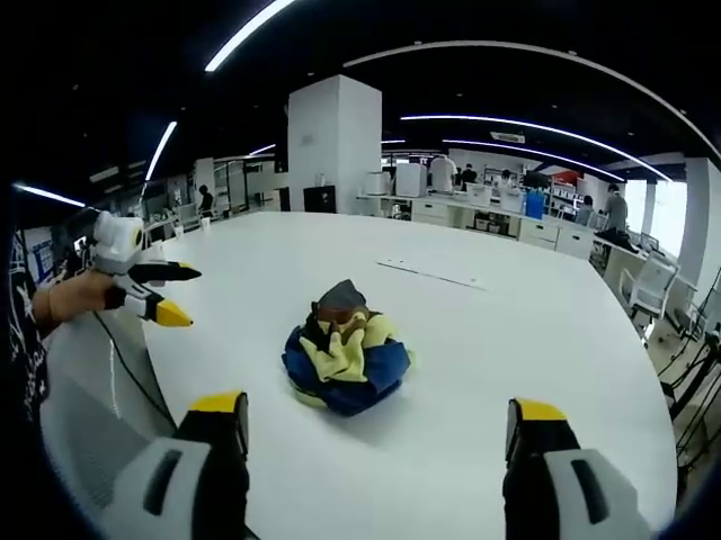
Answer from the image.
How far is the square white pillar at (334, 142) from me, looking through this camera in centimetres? 254.6 cm.
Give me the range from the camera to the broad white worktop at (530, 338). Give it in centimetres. 33.7 cm.
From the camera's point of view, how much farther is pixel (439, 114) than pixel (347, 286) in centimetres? 350.9 cm.
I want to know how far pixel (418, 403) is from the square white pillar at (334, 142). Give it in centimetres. 307.8 cm.
